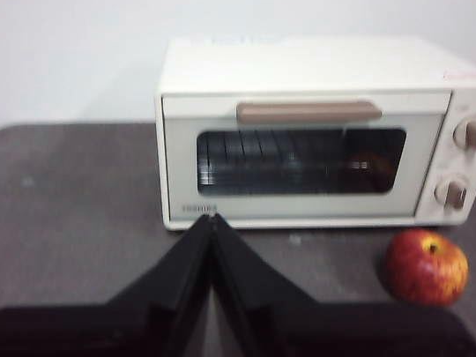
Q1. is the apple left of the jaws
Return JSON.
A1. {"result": false}

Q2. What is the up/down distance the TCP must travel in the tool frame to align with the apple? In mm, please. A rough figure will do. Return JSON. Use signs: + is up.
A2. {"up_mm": -170}

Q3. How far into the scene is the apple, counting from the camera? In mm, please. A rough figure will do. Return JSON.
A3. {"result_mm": 383}

